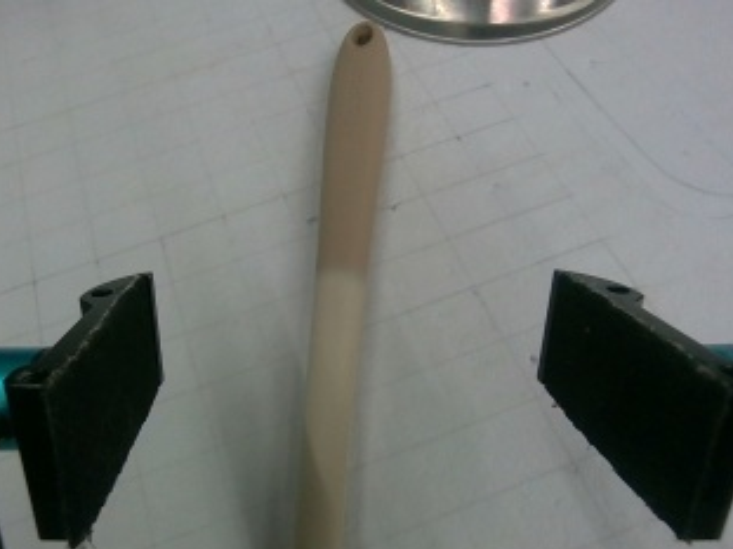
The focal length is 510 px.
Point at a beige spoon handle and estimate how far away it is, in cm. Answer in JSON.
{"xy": [361, 76], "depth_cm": 19.9}
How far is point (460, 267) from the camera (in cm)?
17.0
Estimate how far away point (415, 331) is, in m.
0.162
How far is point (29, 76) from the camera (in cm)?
23.0
